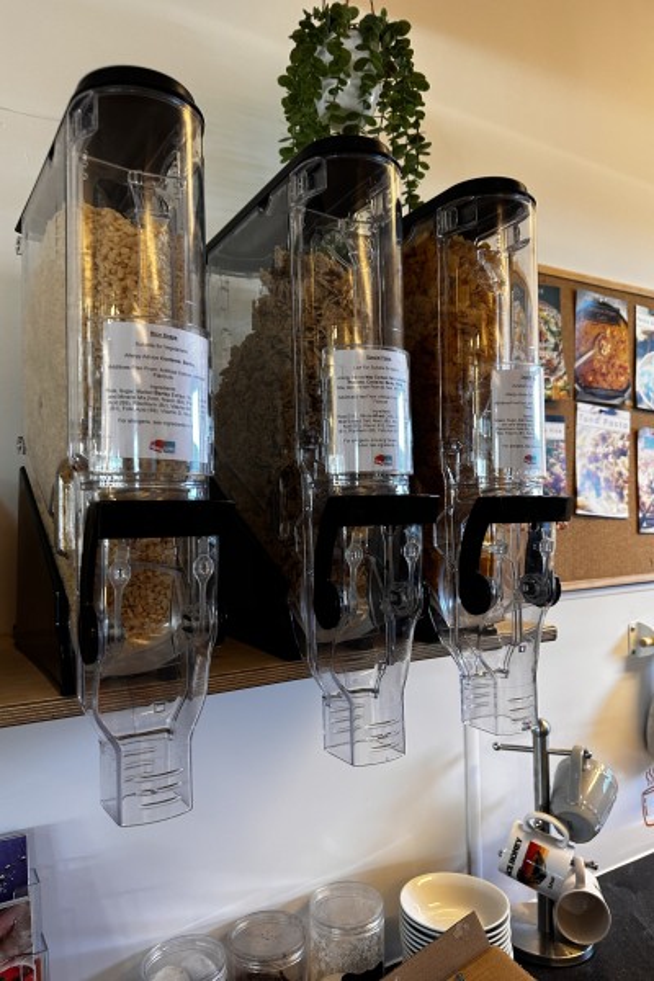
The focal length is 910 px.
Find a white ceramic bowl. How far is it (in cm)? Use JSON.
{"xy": [453, 900], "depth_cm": 125.1}
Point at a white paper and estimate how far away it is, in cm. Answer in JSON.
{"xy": [154, 393], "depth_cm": 73.0}
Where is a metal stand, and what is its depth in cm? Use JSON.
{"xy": [540, 913], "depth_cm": 133.4}
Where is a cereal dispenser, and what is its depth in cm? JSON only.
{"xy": [123, 421], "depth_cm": 72.4}
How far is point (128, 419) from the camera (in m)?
0.72
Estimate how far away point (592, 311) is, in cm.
156.5
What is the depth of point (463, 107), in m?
1.45
